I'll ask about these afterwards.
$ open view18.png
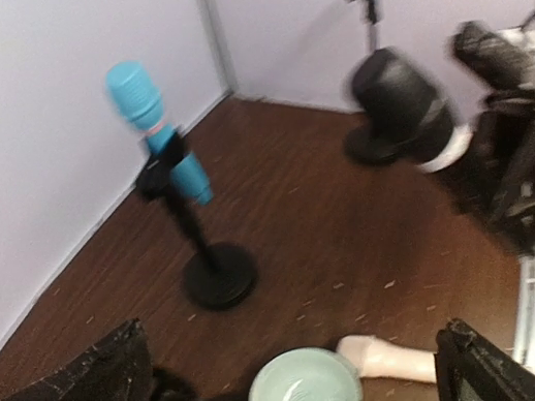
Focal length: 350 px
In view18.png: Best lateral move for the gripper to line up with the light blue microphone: left.
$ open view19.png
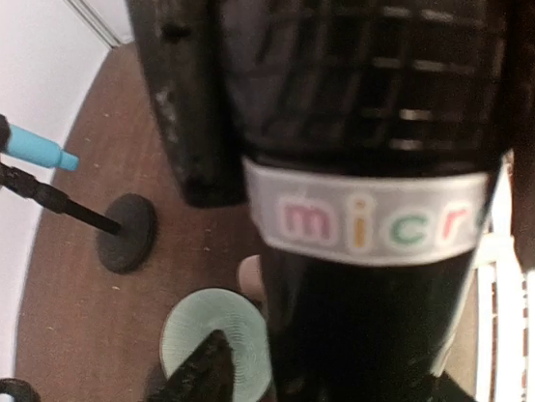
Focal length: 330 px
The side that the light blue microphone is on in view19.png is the left.
